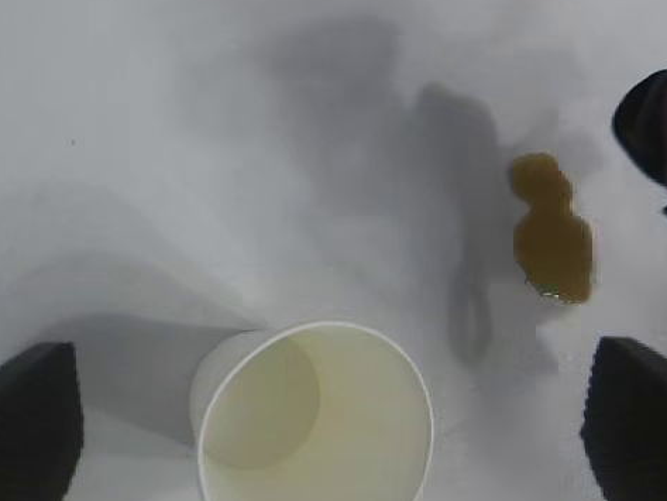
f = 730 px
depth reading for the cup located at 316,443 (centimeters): 26.9
